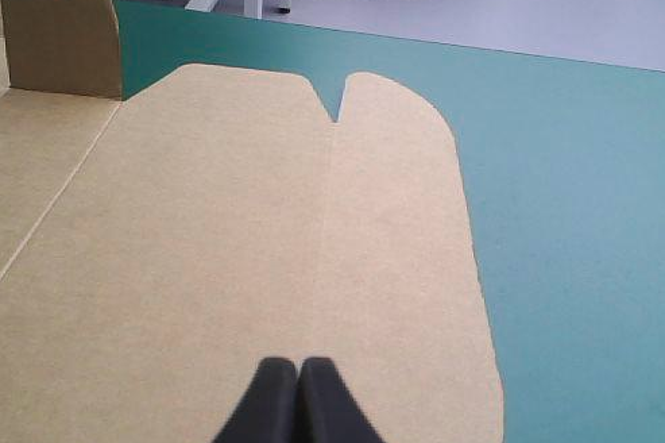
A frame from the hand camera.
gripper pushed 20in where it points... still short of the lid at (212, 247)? No.
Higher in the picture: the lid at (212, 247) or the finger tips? In the picture, the lid at (212, 247) appears higher than the finger tips.
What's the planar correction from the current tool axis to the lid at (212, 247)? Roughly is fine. It's 5cm left and 8cm down.
